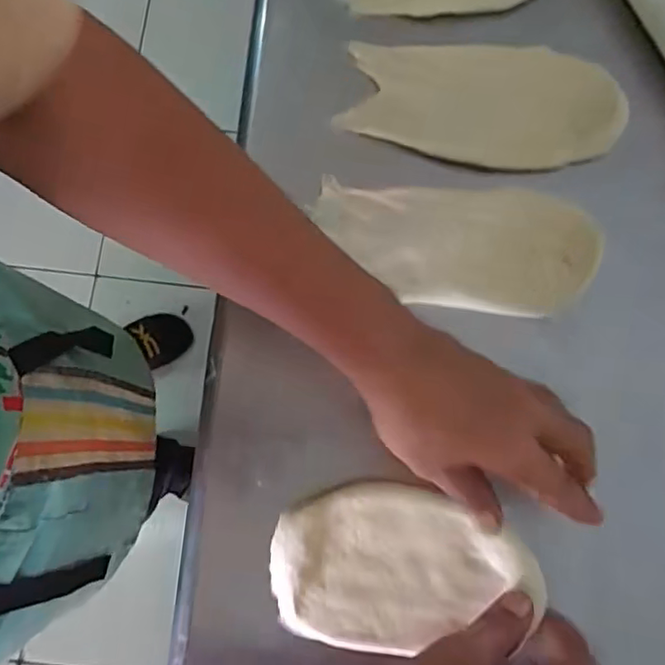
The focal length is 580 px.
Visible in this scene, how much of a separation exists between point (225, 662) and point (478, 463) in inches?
12.97

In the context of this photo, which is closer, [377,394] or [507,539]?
[377,394]

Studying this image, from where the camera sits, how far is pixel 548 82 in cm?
43.1

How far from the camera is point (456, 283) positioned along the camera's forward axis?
0.398m

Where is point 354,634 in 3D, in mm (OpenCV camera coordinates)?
(13, 181, 360)

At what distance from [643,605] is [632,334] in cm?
23.9

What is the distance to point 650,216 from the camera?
0.507 m

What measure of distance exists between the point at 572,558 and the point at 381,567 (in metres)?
0.289

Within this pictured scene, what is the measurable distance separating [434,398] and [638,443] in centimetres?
36.9

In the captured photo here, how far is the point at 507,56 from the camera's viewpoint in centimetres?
43.8

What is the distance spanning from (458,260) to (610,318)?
0.229 metres

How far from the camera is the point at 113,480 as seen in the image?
0.591 meters

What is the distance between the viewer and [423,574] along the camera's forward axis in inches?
14.52

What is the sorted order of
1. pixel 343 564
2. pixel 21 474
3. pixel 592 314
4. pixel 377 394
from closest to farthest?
pixel 377 394, pixel 343 564, pixel 21 474, pixel 592 314

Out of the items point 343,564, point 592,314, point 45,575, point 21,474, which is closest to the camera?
point 343,564

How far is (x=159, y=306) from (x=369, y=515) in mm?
1053

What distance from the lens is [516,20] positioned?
1.507 feet

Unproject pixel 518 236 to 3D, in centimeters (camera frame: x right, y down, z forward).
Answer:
(12.9, -6.7, 40.6)

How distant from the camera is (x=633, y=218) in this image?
513 mm

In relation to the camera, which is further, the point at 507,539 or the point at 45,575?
the point at 45,575

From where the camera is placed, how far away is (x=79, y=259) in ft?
3.670

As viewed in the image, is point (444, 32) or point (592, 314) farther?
point (592, 314)

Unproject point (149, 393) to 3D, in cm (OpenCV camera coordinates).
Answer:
(-23.0, 7.6, 71.4)
